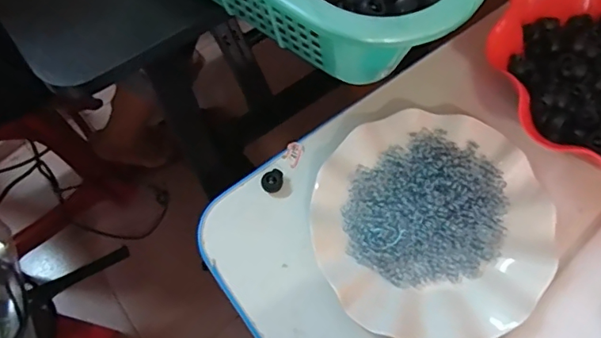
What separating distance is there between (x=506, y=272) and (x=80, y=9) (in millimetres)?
380

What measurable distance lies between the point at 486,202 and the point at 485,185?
0.045 ft

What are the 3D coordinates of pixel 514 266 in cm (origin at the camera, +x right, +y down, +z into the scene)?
(16.3, 7.4, 37.3)

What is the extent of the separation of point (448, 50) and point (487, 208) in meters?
0.165

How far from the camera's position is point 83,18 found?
377 millimetres

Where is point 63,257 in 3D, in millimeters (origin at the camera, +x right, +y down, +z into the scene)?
(-488, 182, 1035)

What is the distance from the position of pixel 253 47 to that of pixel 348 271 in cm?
29.0

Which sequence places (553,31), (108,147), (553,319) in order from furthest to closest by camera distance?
(108,147) → (553,31) → (553,319)

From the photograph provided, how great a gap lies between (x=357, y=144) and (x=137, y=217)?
0.788 metres

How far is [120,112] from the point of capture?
0.938 metres

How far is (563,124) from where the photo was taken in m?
0.383

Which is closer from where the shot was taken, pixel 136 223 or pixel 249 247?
pixel 249 247

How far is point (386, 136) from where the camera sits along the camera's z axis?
41.4 centimetres

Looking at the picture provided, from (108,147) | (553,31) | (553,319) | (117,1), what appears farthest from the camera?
(108,147)

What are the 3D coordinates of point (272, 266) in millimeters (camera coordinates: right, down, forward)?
(-22, 77, 392)

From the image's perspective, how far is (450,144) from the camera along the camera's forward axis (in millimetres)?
410

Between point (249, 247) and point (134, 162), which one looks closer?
point (249, 247)

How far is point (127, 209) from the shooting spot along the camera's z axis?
1.072 metres

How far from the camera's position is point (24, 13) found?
36.3cm

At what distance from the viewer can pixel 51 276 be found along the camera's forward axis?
1035 millimetres

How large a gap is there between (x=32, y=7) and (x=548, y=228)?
422mm

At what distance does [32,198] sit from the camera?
1.150 metres

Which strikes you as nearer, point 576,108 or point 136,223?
point 576,108
